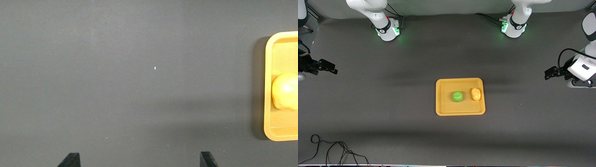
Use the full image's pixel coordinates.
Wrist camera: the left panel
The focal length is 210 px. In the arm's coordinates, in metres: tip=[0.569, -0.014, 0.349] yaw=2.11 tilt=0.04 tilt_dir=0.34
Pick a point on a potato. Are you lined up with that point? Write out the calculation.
Potato: pixel (287, 92)
Spot straight below the gripper: (150, 94)
Offset right in the picture ≈ 0.309 m
Offset up in the picture ≈ 0.008 m
Picture right, in the arm's axes = (cos(yaw), sin(yaw)) = (cos(2.11), sin(2.11)) = (-0.513, 0.858)
Picture up, in the arm's axes = (-sin(yaw), cos(yaw)) = (-0.858, -0.513)
Move = offset right × picture right + offset up × picture up = 0.309 × (-0.513, 0.858) + 0.008 × (-0.858, -0.513) = (-0.165, 0.261) m
New position = tip + move = (0.569, -0.014) + (-0.165, 0.261) = (0.404, 0.247) m
Length of the move = √((-0.165)² + 0.261²) = 0.309 m
Lined up (within 0.02 m)? 0.309 ≥ 0.02, so no
